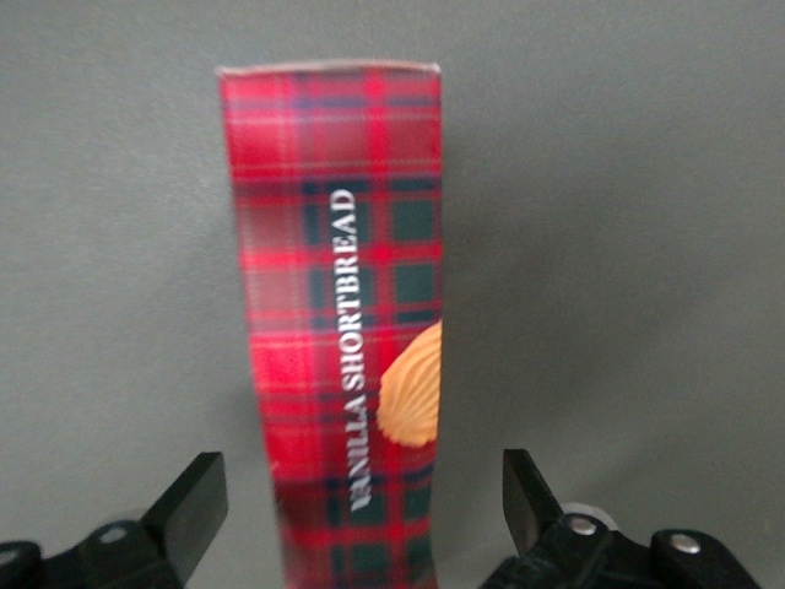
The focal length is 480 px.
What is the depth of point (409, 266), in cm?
9.2
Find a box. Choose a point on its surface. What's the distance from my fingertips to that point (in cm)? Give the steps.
Where the fingertips would meet: at (360, 453), depth ≈ 16.3 cm
Box: at (337, 319), depth ≈ 9.3 cm
Forward = object depth - fingertip depth = 9.3 - 16.3 = -7.0 cm
Right of the fingertips ≈ 0.1 cm
Down from the fingertips ≈ -4.9 cm
Total distance = √(forward² + right² + down²) = √((-7.0)² + 0.1² + (-4.9)²) = 8.5 cm
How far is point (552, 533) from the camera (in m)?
0.101
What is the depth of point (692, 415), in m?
0.223
